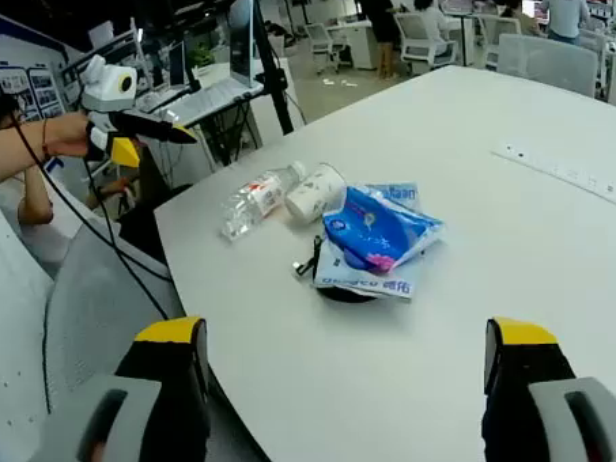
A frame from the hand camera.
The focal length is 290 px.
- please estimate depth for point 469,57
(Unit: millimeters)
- Maybe 2819 millimeters.
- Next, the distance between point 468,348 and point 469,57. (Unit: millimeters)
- Roughly 4015 millimeters in a straight line.
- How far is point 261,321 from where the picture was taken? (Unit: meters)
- Close to 0.326 meters.
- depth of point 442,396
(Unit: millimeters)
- Point 442,396 sits about 210 millimeters away.
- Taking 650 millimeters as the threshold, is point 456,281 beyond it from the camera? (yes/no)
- no
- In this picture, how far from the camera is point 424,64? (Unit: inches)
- It's about 100.0 inches away.
